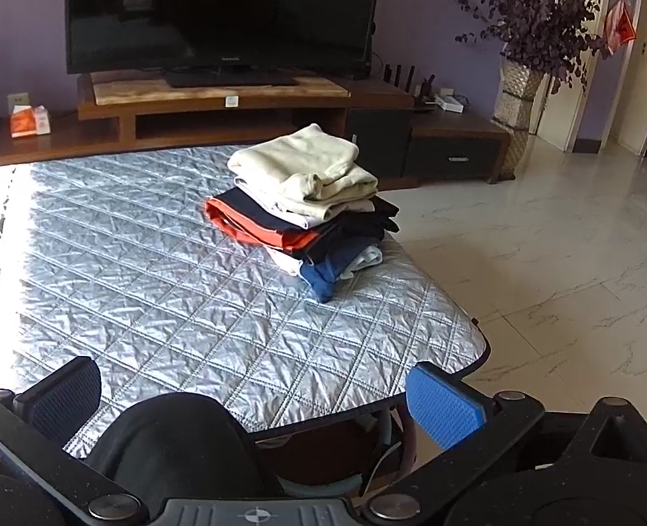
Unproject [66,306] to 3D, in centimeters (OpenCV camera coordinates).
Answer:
(-32.1, 5.6, 53.5)

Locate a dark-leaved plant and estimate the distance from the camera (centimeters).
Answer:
[536, 13], 171.9 centimeters

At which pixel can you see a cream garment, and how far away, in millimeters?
(303,176), 608 millimeters

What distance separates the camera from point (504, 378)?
1.152 m

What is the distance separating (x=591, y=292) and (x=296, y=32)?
1.423 metres

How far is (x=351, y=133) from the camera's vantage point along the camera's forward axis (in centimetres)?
169.1

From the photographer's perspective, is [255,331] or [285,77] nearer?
[255,331]

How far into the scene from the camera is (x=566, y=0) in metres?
1.745

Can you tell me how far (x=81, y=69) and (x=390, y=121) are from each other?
1.117 metres

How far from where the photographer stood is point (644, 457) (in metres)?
0.071

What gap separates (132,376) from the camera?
0.472 m

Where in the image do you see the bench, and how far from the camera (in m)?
(156, 300), 0.579 m

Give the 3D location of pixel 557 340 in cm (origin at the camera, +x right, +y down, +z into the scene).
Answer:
(72.1, 23.3, 131.7)

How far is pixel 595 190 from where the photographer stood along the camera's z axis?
2538mm

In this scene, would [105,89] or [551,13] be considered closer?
[105,89]

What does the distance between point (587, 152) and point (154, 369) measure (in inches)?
144.17

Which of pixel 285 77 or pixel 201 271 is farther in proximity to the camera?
pixel 285 77

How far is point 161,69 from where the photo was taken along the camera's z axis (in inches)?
57.91

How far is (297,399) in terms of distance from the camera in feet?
1.617

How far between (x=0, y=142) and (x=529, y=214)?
6.931 feet
